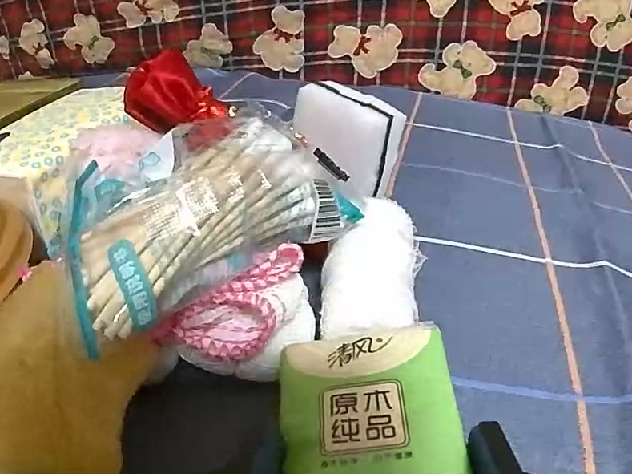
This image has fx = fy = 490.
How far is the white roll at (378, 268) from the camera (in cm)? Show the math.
Actual span ≈ 3.5 cm
Edges: (323, 267), (416, 270)
Span in pixels = √((416 - 323)² + (270 - 267)²) = 93 px
Distance = focal length · actual span / span in pixels = 490 · 3.5 / 93 = 18.4 cm
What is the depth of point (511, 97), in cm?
46.7
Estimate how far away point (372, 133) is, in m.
0.225
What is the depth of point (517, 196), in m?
0.297
